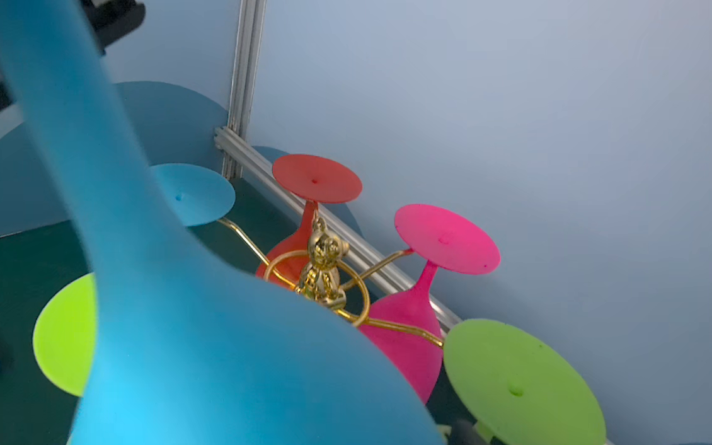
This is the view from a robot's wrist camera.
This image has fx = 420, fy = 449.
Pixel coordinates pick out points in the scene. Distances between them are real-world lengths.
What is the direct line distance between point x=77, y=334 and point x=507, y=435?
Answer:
About 19.8 cm
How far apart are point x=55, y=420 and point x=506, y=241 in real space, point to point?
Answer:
About 56.3 cm
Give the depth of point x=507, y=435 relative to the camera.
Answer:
About 21.2 cm
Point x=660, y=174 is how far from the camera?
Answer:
About 46.9 cm
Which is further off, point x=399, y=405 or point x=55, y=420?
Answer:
Point x=55, y=420
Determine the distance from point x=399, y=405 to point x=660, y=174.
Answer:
About 48.2 cm
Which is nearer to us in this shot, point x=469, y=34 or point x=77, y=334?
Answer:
Point x=77, y=334
